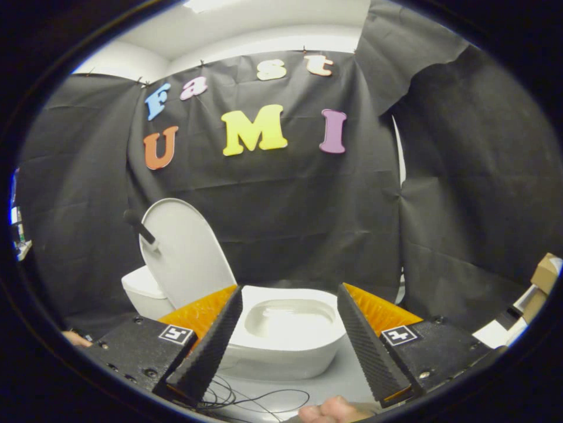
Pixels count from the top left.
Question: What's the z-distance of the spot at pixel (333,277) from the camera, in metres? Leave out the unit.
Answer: 1.169

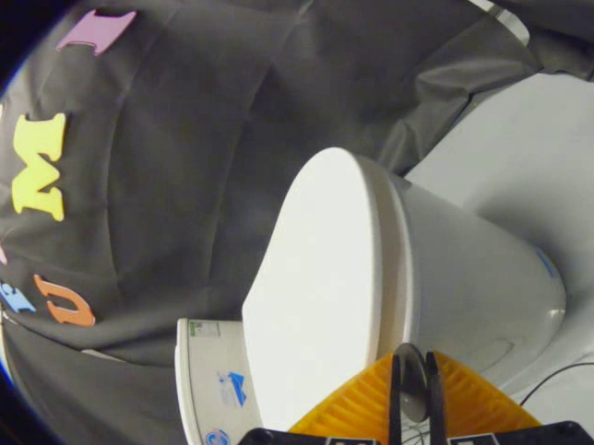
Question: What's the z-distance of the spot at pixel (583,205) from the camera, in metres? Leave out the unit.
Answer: 0.318

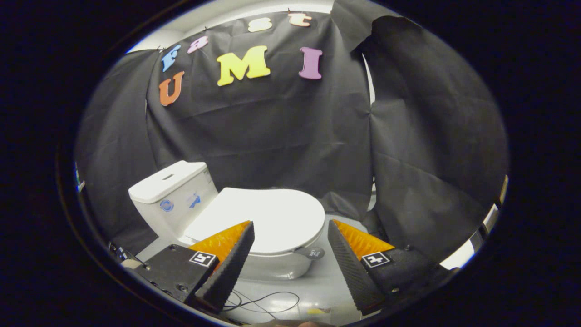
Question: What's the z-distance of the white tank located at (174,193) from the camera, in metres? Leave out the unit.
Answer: 0.358

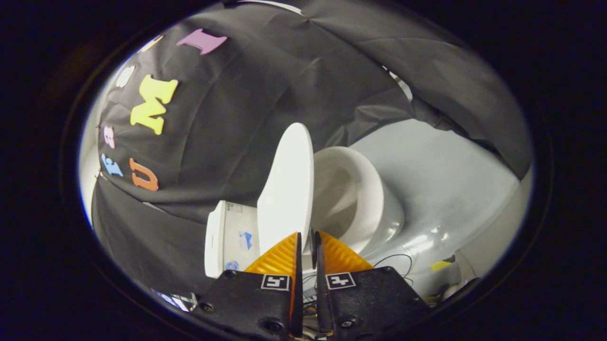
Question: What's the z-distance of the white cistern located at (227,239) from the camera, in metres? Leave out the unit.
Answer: 0.423

